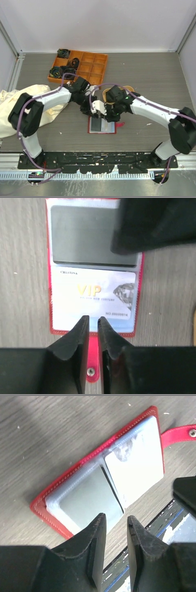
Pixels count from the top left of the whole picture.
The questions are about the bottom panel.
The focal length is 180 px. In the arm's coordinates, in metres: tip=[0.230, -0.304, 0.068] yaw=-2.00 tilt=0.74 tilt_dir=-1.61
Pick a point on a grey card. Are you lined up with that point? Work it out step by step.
Grey card: pixel (88, 498)
Spot straight below the gripper: (93, 498)
Offset right in the image ≈ -0.006 m
Offset up in the image ≈ 0.003 m
Image right, in the arm's axes = (cos(yaw), sin(yaw)) = (cos(-2.00), sin(-2.00)) = (-0.416, -0.909)
Image up, in the arm's axes = (-sin(yaw), cos(yaw)) = (0.909, -0.416)
Move = offset right × image right + offset up × image up = -0.006 × (-0.416, -0.909) + 0.003 × (0.909, -0.416) = (0.005, 0.004) m
Goal = tip + move = (0.230, -0.304) + (0.005, 0.004) = (0.235, -0.300) m
Distance to move = √(0.005² + 0.004²) = 0.006 m
Lined up (within 0.02 m)? 0.006 < 0.02, so yes
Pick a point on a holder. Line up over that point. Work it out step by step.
Holder: pixel (89, 462)
Spot straight below the gripper: (93, 498)
Offset right in the image ≈ 0.005 m (measured parallel to the ground, though from here the point appears left of the landing spot)
Offset up in the image ≈ 0.033 m
Image right, in the arm's axes = (cos(yaw), sin(yaw)) = (cos(-2.00), sin(-2.00)) = (-0.416, -0.909)
Image up, in the arm's axes = (-sin(yaw), cos(yaw)) = (0.909, -0.416)
Move = offset right × image right + offset up × image up = 0.005 × (-0.416, -0.909) + 0.033 × (0.909, -0.416) = (0.028, -0.018) m
Goal = tip + move = (0.230, -0.304) + (0.028, -0.018) = (0.258, -0.322) m
Distance to move = √(0.028² + (-0.018)²) = 0.033 m
Lined up already (within 0.02 m)? 0.033 ≥ 0.02, so no
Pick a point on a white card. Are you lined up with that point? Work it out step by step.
White card: pixel (135, 467)
Spot straight below the gripper: (93, 498)
Offset right in the image ≈ 0.063 m
Offset up in the image ≈ 0.010 m
Image right, in the arm's axes = (cos(yaw), sin(yaw)) = (cos(-2.00), sin(-2.00)) = (-0.416, -0.909)
Image up, in the arm's axes = (-sin(yaw), cos(yaw)) = (0.909, -0.416)
Move = offset right × image right + offset up × image up = 0.063 × (-0.416, -0.909) + 0.010 × (0.909, -0.416) = (-0.017, -0.061) m
Goal = tip + move = (0.230, -0.304) + (-0.017, -0.061) = (0.213, -0.365) m
Distance to move = √((-0.017)² + (-0.061)²) = 0.063 m
Lined up (within 0.02 m)? 0.063 ≥ 0.02, so no
